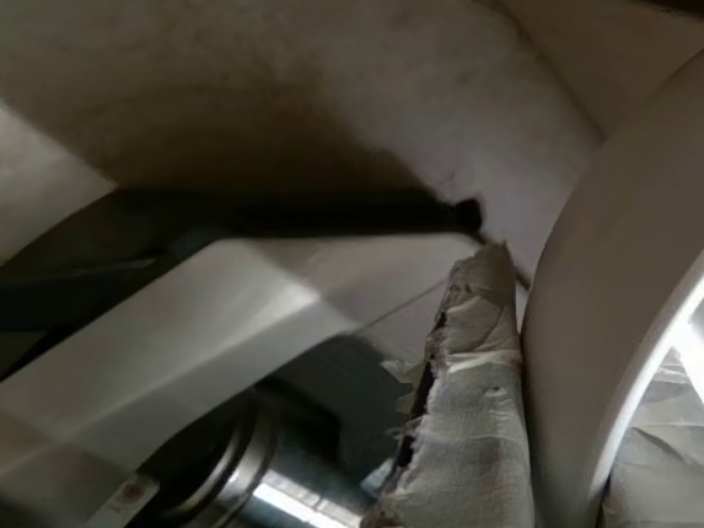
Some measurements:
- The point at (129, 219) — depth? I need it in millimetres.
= 539
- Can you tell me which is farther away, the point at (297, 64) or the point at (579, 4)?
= point at (297, 64)
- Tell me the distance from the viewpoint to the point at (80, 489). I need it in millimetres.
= 491
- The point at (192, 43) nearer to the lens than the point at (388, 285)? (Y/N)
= N
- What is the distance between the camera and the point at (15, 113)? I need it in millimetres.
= 637
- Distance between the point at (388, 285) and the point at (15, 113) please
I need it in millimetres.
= 327
